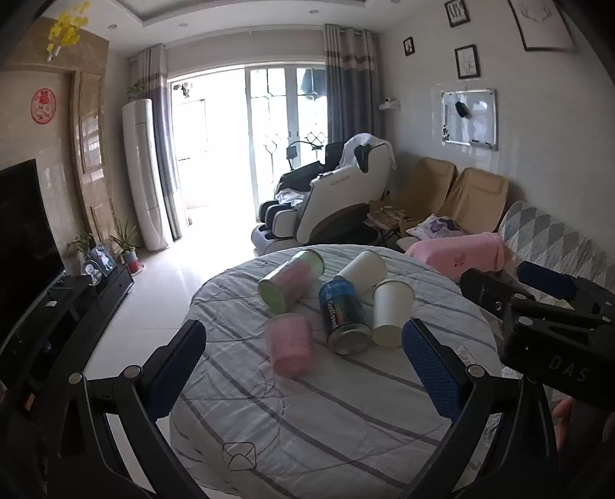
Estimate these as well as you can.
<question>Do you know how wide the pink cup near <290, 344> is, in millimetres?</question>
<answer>About 58 millimetres.</answer>
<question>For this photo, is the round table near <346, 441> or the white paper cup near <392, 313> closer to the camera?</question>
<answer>The round table.</answer>
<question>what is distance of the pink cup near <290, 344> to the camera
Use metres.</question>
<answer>About 0.268 metres.</answer>
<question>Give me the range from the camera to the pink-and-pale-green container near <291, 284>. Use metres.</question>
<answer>About 0.388 metres.</answer>
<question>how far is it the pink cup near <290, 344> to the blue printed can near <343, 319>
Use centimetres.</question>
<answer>About 7.7 centimetres.</answer>
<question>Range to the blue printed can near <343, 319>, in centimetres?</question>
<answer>About 29.8 centimetres.</answer>
